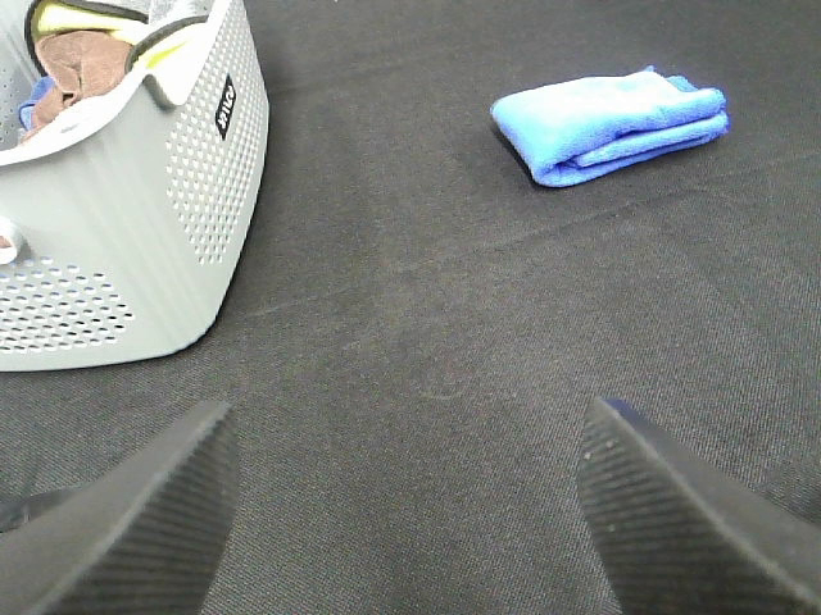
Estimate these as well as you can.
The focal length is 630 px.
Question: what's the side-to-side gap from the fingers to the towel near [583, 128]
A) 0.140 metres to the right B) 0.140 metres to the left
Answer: A

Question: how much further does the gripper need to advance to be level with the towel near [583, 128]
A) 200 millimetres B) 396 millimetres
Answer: B

